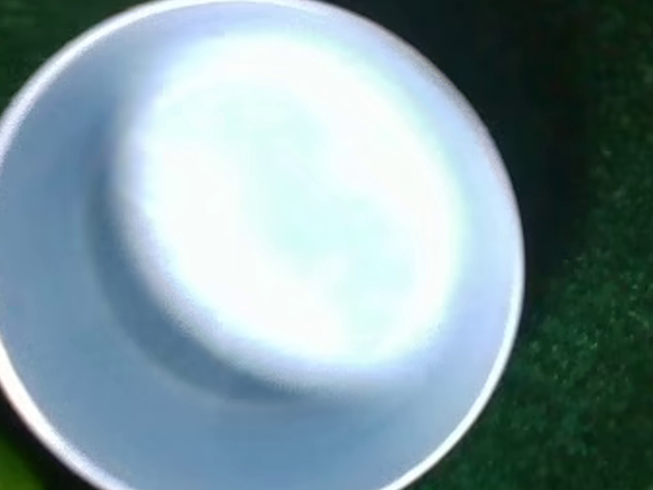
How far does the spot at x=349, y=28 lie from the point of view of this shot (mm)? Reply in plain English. Looks like 234 millimetres.
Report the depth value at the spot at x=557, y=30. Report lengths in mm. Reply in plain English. 282 millimetres.
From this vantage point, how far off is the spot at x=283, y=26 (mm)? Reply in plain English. Maybe 248 millimetres.
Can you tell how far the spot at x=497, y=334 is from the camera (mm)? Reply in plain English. It's 249 millimetres away.
